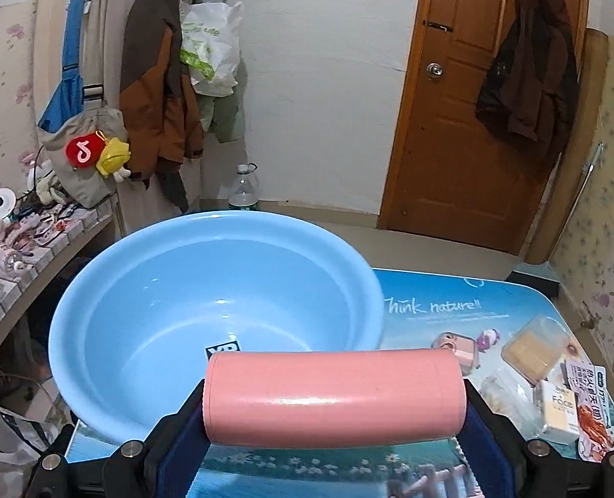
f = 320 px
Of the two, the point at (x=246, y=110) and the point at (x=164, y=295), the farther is the point at (x=246, y=110).
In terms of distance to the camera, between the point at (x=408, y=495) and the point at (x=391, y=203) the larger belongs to the point at (x=391, y=203).
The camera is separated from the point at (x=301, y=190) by 1.68 metres.
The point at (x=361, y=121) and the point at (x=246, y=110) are 0.57 metres apart.
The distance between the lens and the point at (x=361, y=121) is 1.44 metres.
